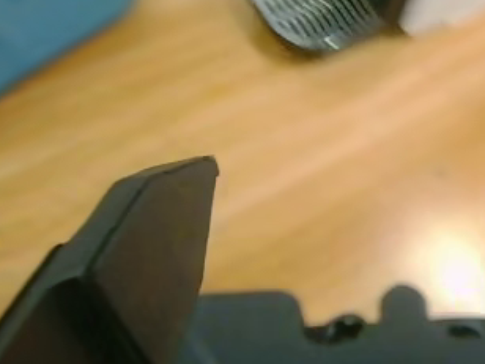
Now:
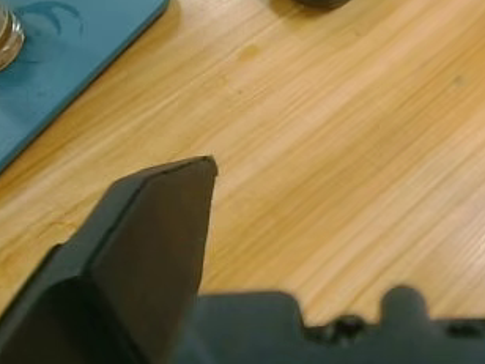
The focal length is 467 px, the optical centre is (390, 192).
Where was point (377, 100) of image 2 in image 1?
[348, 179]
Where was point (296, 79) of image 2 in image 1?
[262, 135]
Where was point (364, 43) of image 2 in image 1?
[348, 108]
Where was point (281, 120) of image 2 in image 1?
[233, 182]
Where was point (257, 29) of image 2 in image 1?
[229, 64]
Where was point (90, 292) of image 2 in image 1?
on the gripper
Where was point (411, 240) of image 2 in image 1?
hidden
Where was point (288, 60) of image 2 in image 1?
[258, 110]
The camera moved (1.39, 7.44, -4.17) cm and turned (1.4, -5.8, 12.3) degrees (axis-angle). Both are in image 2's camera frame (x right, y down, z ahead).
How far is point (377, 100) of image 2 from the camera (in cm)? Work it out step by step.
In image 1: (348, 179)
Lens distortion: small
With the camera's turn undone = (348, 179) rotated by (-1.4, 5.8, -12.3) degrees = (394, 195)
Parallax in y = 195 - 100 = 95 px
Pixels from centre = 195 - 192 = 3 px
Depth = (focal length · move down - pixels from centre · move ahead) / parallax = (467 · 7.44 - 3 · (-4.17)) / 95 = (3474.48 - (-12.51)) / 95 = 3486.99 / 95 = 36.7 cm
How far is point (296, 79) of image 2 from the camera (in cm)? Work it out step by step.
In image 1: (262, 135)
Lens distortion: small
With the camera's turn undone = (262, 135) rotated by (-1.4, 5.8, -12.3) degrees = (304, 171)
Parallax in y = 171 - 79 = 92 px
Pixels from centre = 171 - 192 = -21 px
Depth = (focal length · move down - pixels from centre · move ahead) / parallax = (467 · 7.44 - (-21) · (-4.17)) / 92 = (3474.48 - 87.57) / 92 = 3386.91 / 92 = 36.8 cm
